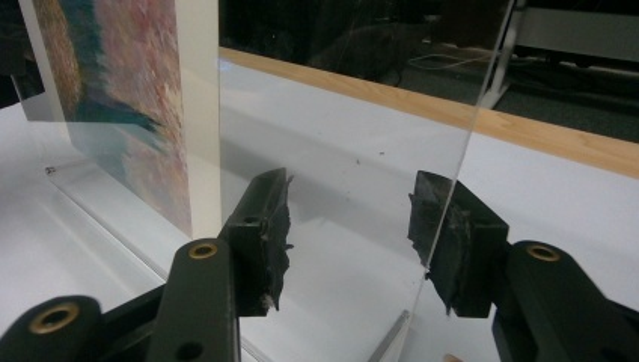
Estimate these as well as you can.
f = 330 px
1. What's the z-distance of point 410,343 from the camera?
Depth: 18.1 cm.
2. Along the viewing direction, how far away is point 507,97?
Depth: 158.4 cm.
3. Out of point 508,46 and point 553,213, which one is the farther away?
Point 508,46, it's more distant.
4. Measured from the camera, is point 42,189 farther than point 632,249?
yes
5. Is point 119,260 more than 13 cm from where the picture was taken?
yes
